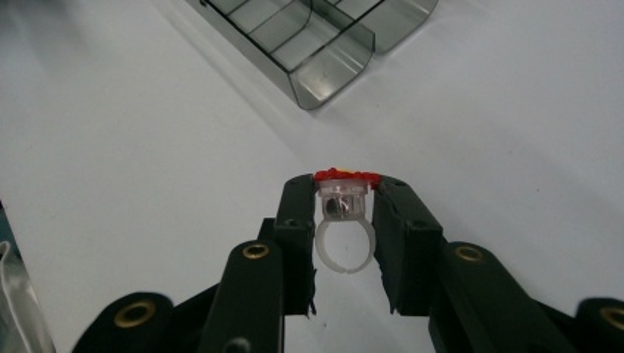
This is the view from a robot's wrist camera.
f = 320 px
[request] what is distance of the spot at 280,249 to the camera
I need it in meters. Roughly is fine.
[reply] Maybe 0.07m.
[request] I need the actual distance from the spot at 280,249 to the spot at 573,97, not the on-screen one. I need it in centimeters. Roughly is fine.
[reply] The distance is about 20cm.
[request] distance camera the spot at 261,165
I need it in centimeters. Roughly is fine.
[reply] Around 20cm.
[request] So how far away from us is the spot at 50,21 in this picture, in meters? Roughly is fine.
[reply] Its depth is about 0.29m.
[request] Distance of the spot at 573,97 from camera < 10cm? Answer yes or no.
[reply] no
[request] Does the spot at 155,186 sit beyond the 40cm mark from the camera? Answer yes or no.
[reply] no
